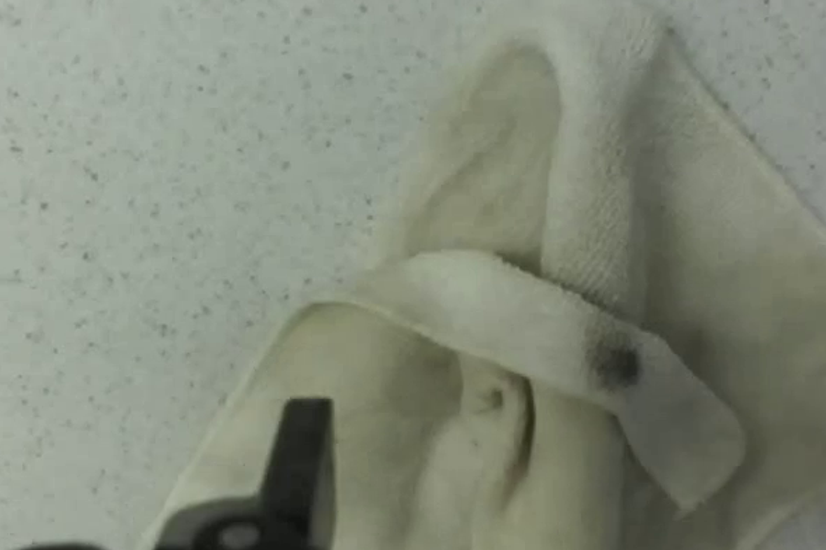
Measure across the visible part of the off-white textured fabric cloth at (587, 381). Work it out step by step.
True span ≈ 16.1 cm
Endpoints: (378, 239), (786, 516)
Apparent span = sqrt((786 - 378)^2 + (516 - 239)^2) = 493 px
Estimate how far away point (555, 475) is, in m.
0.301
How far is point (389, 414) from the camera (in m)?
0.313
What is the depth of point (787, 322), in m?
0.311
